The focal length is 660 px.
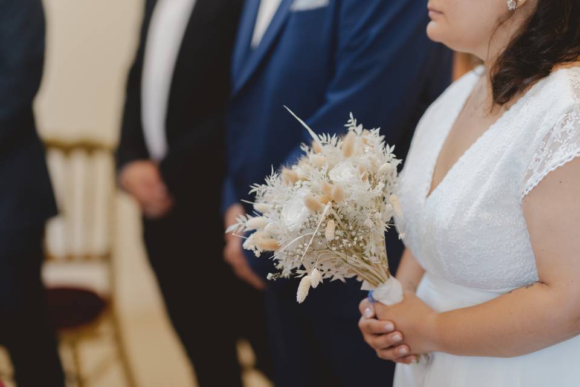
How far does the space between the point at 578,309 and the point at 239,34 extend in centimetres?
141

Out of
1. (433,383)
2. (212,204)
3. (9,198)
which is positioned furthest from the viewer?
(212,204)

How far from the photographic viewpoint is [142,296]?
4074 mm

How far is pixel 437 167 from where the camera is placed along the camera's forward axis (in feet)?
4.53

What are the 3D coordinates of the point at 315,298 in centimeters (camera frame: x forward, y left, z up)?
(195, -8, -31)

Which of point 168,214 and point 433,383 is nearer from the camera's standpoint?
point 433,383

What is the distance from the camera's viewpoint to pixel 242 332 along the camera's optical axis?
9.49 ft

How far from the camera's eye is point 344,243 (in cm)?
112

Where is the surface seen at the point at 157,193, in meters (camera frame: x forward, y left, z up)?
(2.61, 0.52, 0.00)

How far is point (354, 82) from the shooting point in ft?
5.90

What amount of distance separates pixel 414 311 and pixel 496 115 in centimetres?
41

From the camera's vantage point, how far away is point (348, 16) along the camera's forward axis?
5.89ft

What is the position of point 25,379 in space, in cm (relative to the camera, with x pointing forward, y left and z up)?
(240, 96, -67)

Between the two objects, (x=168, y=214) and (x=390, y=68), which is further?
(x=168, y=214)

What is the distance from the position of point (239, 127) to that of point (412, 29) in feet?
2.11

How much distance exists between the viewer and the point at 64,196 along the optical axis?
11.6 feet

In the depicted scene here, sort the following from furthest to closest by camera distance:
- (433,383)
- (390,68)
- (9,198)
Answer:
(9,198), (390,68), (433,383)

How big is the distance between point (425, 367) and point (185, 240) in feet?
4.71

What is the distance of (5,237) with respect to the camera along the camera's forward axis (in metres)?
2.24

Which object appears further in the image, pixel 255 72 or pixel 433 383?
pixel 255 72

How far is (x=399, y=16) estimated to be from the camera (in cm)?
176

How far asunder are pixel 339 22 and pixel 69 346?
78.7 inches

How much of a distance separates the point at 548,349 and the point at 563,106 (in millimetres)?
445
